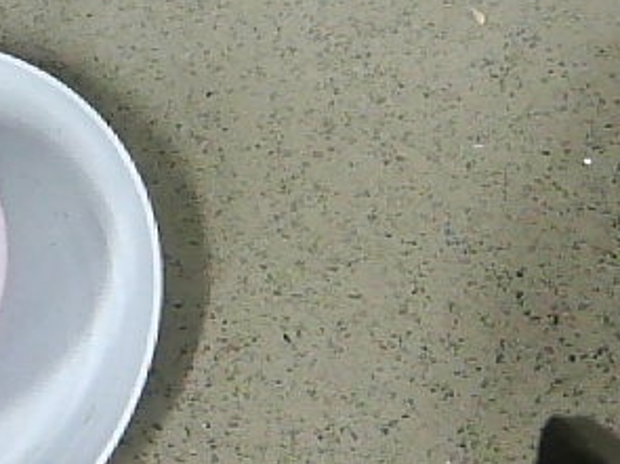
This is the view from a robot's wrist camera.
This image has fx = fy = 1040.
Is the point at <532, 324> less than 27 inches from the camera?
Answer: yes
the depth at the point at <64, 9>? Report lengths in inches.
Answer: ~17.7 inches
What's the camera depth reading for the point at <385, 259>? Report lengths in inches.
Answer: ~15.4 inches
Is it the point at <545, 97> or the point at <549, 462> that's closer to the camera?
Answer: the point at <549, 462>
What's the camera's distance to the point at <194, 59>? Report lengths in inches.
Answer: ~17.1 inches
